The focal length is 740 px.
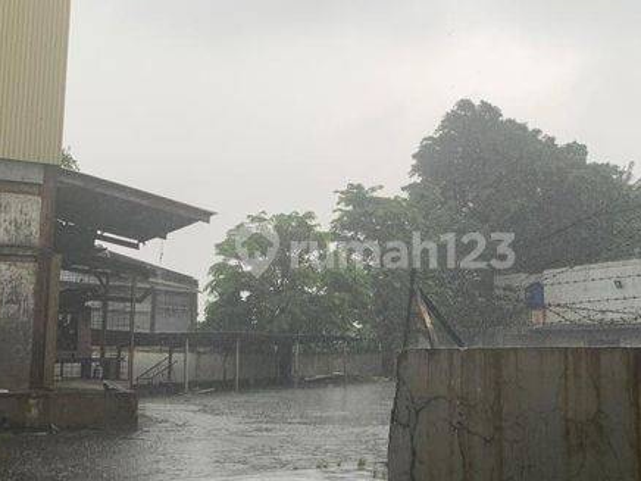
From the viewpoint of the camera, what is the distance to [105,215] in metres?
17.7

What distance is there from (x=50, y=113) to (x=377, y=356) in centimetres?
2798

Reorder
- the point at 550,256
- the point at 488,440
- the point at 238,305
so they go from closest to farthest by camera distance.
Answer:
the point at 488,440 < the point at 238,305 < the point at 550,256

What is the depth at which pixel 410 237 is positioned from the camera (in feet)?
124

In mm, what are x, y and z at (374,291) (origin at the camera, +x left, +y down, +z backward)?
(-2800, 2668, -38398)

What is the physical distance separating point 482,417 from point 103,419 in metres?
9.48

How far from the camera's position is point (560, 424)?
4913mm

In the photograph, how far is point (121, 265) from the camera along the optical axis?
2017cm

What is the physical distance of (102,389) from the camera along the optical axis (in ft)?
49.7

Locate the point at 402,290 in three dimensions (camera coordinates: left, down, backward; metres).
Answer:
(-4.23, 2.59, -38.23)

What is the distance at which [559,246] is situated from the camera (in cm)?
4100

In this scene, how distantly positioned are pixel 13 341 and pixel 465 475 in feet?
33.1

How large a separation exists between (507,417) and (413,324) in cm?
260

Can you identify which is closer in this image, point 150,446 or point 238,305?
point 150,446

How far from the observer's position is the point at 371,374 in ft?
129

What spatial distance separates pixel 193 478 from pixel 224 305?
26841 mm

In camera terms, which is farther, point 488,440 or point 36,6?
point 36,6

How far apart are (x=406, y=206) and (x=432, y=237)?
214cm

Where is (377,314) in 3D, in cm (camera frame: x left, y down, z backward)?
(-297, 383, -3862)

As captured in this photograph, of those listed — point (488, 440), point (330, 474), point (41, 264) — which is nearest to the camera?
point (488, 440)

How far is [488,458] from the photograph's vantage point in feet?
18.0

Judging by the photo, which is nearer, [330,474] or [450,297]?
[330,474]

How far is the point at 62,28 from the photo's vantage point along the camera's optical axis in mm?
14367
